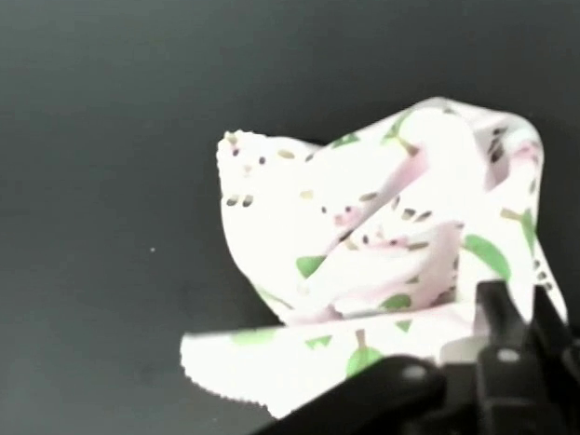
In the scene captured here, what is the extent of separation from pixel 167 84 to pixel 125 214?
4.8cm

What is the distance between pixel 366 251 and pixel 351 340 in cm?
2.6

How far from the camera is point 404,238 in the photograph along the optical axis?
190 millimetres

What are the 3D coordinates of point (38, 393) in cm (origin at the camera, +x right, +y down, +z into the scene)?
(-9.5, 6.8, 27.6)

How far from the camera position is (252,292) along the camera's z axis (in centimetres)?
23.9

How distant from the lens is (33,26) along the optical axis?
0.217m

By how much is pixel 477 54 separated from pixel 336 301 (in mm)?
82

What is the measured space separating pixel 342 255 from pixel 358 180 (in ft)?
0.075

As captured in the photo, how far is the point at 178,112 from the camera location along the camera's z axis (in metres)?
0.218

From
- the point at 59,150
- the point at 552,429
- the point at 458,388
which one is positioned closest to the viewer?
the point at 552,429

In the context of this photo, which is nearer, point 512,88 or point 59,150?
point 512,88

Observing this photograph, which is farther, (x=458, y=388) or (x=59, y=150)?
(x=59, y=150)

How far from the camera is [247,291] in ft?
0.784

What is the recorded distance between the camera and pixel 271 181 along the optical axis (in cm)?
20.5

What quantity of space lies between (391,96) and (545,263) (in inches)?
2.68

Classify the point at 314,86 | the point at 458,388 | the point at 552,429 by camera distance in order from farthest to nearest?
the point at 314,86, the point at 458,388, the point at 552,429

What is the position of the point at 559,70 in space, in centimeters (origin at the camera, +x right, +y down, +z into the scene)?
(7.6, -4.2, 18.8)

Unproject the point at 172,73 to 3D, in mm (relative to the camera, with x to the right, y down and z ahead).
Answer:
(-34, -43, 213)

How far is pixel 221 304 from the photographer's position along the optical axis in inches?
9.58

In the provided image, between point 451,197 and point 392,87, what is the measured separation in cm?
4.0

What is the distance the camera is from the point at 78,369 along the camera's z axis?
0.878 feet

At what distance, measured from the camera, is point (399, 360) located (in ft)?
0.393

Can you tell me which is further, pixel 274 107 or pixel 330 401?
pixel 274 107
